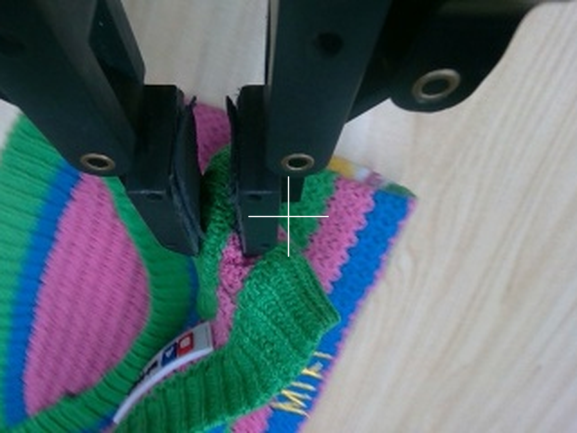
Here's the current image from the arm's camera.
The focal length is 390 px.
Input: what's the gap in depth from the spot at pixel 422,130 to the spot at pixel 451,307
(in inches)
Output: 1.9 in
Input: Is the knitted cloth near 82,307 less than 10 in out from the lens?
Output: yes
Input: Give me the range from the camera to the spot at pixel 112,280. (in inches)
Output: 5.6 in
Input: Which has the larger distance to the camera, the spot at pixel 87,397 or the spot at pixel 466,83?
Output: the spot at pixel 87,397
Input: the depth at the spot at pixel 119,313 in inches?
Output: 5.8 in
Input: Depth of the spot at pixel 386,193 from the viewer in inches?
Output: 5.2 in
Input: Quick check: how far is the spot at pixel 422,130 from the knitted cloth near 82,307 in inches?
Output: 6.0 in
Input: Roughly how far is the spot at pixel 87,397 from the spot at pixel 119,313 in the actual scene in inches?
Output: 1.7 in
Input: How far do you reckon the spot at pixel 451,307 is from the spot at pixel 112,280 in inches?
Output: 6.6 in
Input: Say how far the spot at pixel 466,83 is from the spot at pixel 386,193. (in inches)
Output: 2.9 in
